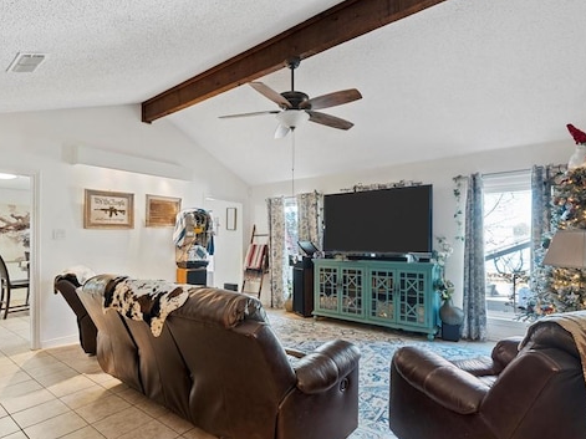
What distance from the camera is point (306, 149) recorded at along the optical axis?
5.38 meters

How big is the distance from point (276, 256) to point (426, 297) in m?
2.83

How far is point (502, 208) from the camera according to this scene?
4532 millimetres

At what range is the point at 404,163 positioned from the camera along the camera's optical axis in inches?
203

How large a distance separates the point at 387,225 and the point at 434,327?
1.46 meters

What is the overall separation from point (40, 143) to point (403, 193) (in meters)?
4.56

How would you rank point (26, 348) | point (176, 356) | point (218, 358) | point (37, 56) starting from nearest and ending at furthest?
point (218, 358) < point (176, 356) < point (37, 56) < point (26, 348)

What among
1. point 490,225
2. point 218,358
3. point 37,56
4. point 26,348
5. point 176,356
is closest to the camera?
point 218,358

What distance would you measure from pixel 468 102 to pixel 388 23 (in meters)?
1.64

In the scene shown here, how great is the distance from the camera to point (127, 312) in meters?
2.04

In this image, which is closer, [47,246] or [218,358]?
[218,358]

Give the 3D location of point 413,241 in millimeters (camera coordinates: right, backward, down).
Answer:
(1600, -4629, 308)

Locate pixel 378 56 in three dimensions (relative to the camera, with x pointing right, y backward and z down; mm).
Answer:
(820, -3419, -1556)

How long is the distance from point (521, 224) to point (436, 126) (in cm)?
165

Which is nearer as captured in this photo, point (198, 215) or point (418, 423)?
point (418, 423)

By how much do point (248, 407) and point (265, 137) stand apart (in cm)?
416

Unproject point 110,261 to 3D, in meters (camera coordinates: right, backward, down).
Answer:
(-2.47, -4.59, 0.58)

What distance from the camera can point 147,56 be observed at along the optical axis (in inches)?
120

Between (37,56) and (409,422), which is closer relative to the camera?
(409,422)

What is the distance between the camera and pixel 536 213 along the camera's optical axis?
403cm

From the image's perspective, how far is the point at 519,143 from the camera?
13.9 feet

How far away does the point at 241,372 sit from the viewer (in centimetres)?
165

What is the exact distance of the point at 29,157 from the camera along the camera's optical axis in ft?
12.9
